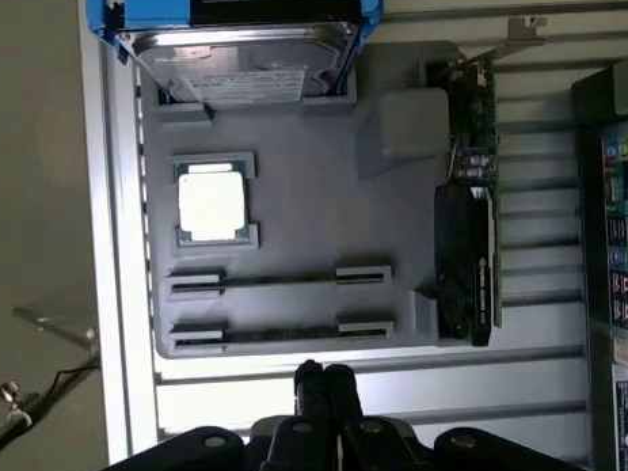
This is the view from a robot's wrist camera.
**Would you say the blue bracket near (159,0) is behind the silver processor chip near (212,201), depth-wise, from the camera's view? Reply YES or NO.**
NO

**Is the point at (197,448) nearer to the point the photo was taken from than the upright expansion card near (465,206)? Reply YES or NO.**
YES

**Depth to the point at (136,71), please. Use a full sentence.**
From where the picture was taken, the point at (136,71) is about 14.2 inches away.

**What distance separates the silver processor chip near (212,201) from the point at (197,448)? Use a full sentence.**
The direct distance between the silver processor chip near (212,201) and the point at (197,448) works out to 10.1 inches.

